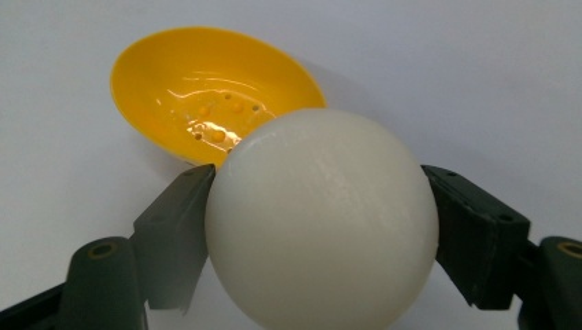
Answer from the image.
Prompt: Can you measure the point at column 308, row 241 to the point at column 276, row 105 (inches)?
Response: 4.9 in.

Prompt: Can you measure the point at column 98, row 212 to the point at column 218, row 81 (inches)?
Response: 4.7 in.

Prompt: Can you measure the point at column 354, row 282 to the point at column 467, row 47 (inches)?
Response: 8.0 in.

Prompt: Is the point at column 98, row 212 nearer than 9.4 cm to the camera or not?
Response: No.

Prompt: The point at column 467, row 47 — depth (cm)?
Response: 20.3 cm.

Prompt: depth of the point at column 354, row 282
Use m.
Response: 0.067 m.

